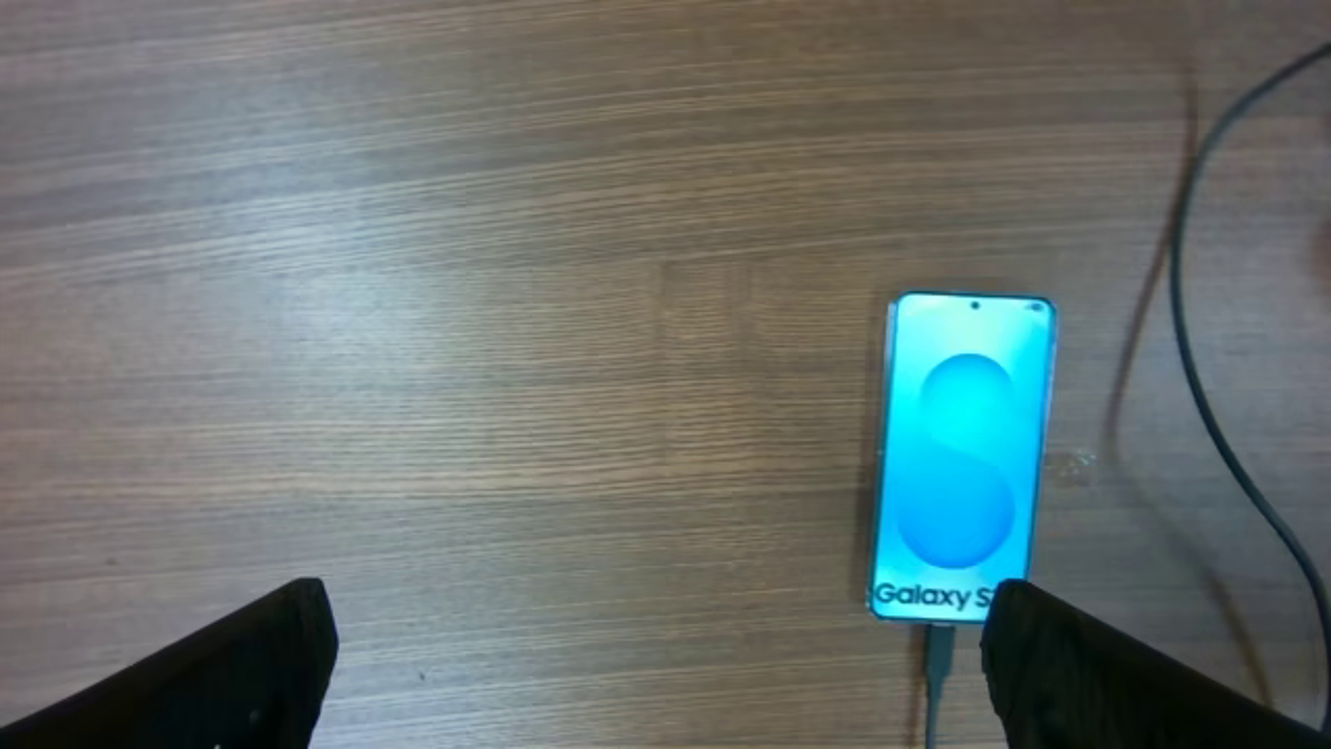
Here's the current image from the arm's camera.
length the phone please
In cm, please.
14.4 centimeters.
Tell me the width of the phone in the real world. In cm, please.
6.8 centimeters.
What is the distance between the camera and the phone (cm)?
28.6 centimeters.
